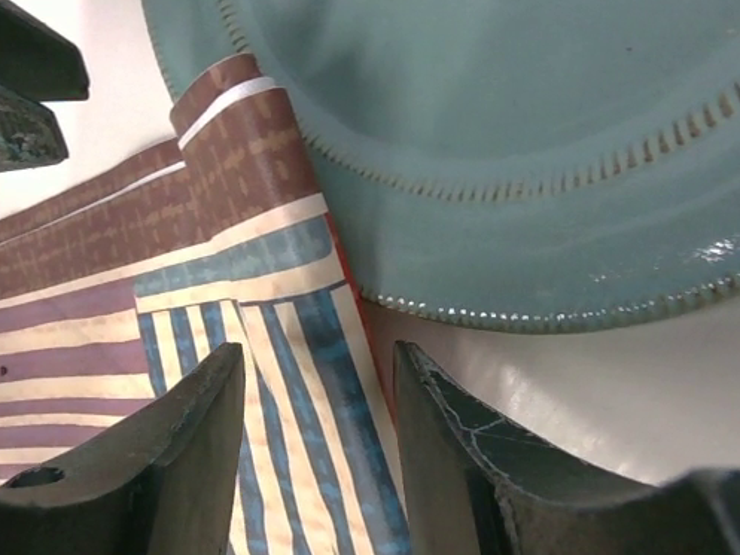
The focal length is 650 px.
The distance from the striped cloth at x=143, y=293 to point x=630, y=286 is 0.189 meters.
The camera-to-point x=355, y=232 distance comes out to 0.156 meters.
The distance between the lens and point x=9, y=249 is 0.323 meters.
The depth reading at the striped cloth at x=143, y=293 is 0.248 meters.
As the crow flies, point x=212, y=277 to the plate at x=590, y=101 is 0.136 meters.
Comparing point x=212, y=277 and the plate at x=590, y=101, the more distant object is point x=212, y=277.
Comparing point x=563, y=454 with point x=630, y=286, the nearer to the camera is point x=563, y=454.
